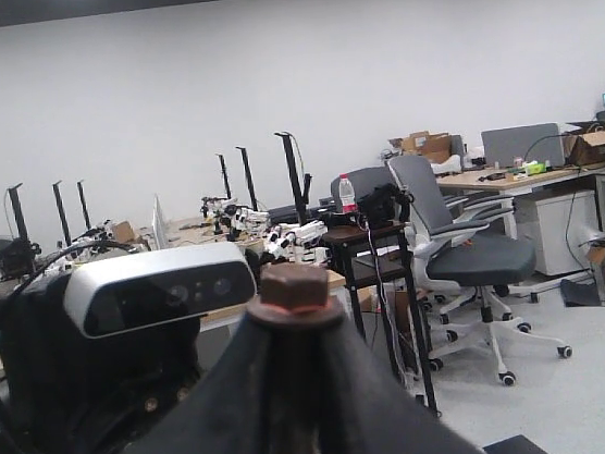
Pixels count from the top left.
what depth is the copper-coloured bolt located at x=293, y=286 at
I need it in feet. 0.4
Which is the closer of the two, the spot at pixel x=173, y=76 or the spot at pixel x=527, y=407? spot at pixel x=527, y=407
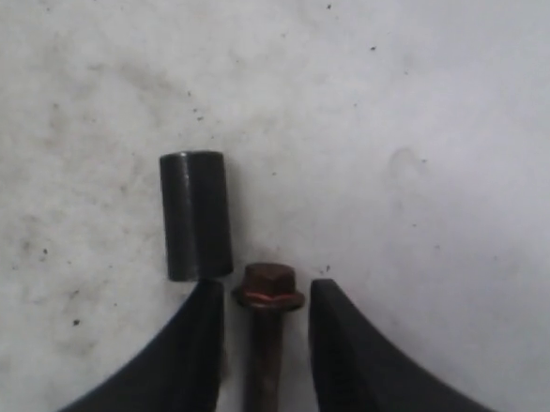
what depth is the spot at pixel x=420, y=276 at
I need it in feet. 0.5
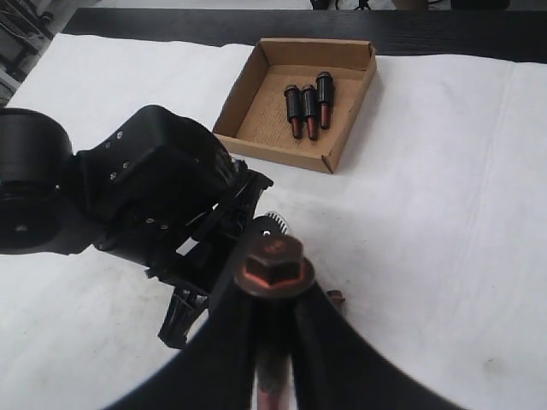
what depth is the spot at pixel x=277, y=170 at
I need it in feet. 1.6
